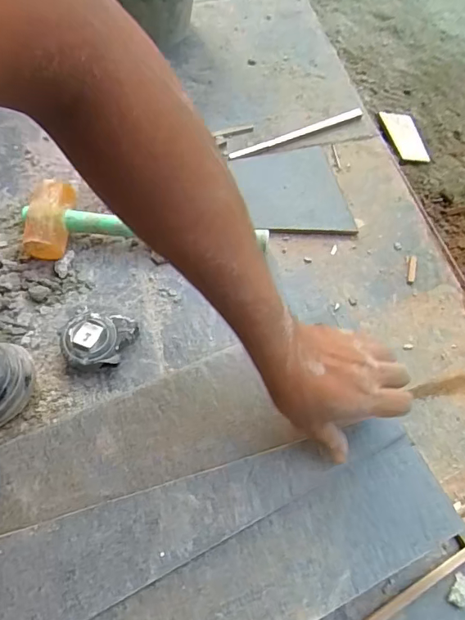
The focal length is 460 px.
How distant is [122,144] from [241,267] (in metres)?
0.104

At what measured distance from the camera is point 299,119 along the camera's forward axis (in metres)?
0.727

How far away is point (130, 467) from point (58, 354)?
0.195 meters

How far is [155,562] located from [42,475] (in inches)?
4.98

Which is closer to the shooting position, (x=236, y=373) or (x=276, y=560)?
(x=276, y=560)

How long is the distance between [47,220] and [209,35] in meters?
0.483

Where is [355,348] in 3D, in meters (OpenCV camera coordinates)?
(0.100, 0.031, 0.371)

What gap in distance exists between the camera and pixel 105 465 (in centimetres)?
41.5

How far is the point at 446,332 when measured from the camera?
0.577 metres

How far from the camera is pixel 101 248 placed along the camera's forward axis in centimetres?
61.4

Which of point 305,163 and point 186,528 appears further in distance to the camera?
point 305,163

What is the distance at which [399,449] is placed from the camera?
0.431 metres

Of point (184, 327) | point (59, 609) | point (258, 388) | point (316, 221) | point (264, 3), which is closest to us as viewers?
point (59, 609)

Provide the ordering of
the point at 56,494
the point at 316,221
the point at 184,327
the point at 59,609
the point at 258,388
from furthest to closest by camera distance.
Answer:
the point at 316,221
the point at 184,327
the point at 258,388
the point at 56,494
the point at 59,609

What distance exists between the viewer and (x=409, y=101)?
0.834 meters

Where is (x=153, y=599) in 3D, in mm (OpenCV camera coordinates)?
(-64, 233, 370)

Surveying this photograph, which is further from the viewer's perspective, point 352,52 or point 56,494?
point 352,52

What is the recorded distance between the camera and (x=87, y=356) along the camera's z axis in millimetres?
513

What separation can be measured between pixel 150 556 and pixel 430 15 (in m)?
1.154

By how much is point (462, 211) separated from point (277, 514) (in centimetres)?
56.3

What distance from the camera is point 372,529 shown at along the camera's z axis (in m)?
0.401

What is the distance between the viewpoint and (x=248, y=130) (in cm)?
71.5

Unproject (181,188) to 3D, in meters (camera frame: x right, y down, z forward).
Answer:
(-0.027, -0.065, 0.245)
